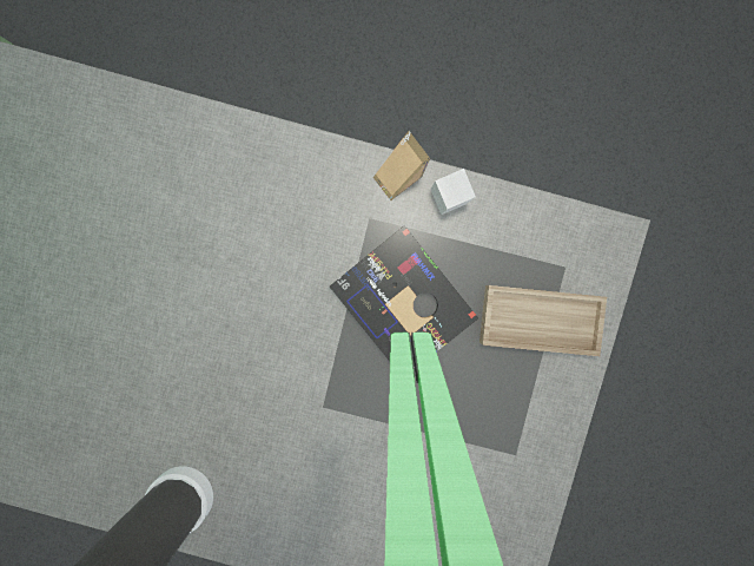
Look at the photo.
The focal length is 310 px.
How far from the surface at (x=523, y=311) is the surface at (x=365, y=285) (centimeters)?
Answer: 23 cm.
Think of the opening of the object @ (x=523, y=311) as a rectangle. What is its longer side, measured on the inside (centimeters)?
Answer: 15 cm.
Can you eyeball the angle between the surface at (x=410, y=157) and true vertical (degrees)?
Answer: 39°.
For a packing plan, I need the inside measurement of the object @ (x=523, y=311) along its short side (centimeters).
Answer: 7 cm.
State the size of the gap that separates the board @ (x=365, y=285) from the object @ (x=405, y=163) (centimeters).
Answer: 4 cm.
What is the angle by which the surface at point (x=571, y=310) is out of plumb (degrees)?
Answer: 90°.
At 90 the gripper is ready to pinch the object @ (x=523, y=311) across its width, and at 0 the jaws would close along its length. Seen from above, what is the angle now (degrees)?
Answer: 7°.
